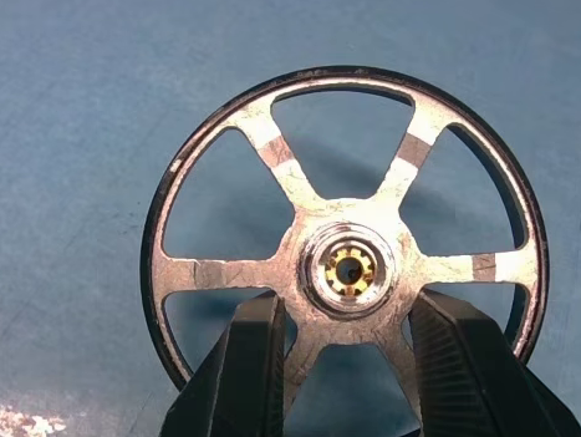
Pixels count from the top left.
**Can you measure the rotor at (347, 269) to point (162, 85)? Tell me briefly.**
Best guess: 11.6 cm.

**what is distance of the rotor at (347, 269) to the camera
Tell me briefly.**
9.7 cm.

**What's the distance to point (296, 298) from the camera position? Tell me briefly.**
Point (296, 298) sits about 9.6 cm away.

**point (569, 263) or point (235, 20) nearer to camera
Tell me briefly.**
It's point (569, 263).

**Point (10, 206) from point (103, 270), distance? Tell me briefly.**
Best guess: 3.7 cm.

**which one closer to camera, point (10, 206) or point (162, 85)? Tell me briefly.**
Going with point (10, 206).

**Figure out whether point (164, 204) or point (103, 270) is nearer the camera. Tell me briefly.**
It's point (164, 204).

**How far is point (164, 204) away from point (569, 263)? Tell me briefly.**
It comes to 14.6 cm.

